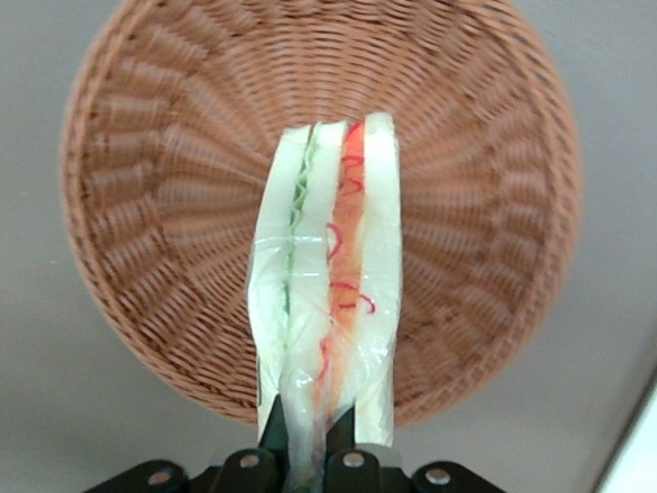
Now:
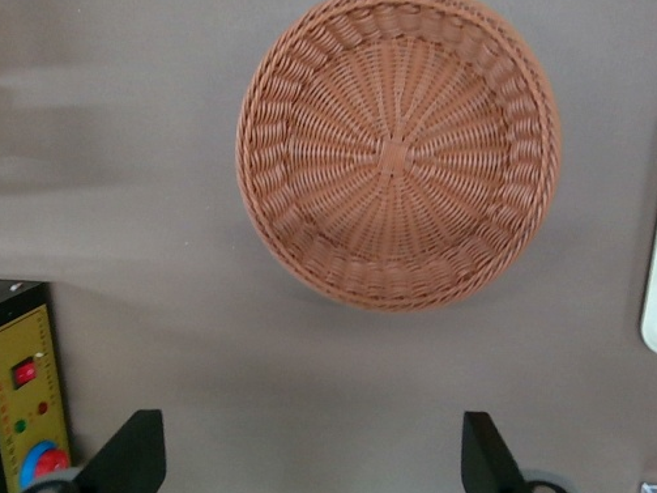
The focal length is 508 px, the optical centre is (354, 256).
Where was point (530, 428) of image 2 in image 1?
out of view
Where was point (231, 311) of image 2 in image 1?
[33, 352]
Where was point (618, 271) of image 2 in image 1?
[583, 430]
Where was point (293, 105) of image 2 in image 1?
[185, 78]
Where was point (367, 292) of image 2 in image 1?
[231, 389]
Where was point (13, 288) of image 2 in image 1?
out of view
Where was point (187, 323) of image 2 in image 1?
out of view
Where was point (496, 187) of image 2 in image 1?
[458, 285]
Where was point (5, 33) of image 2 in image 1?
out of view
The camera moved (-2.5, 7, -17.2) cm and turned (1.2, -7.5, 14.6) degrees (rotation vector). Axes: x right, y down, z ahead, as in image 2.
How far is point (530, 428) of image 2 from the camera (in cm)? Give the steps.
Same point in image 1: out of view, so can't triangulate
Depth by eye ≈ 57.9 cm
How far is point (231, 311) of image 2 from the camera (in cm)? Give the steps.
Same point in image 1: (33, 352)
Lens distortion: small
With the camera's turn undone = (33, 352) rotated by (-1.2, 7.5, -14.6) degrees = (150, 421)
Parallax in y = 421 - 311 = 110 px
Pixels from centre = 421 - 256 = 165 px
Depth = (focal length × move down - pixels from centre × move ahead) / parallax = (508 × 7 - 165 × (-17.2)) / 110 = (3556 - (-2838)) / 110 = 6394 / 110 = 58.1 cm
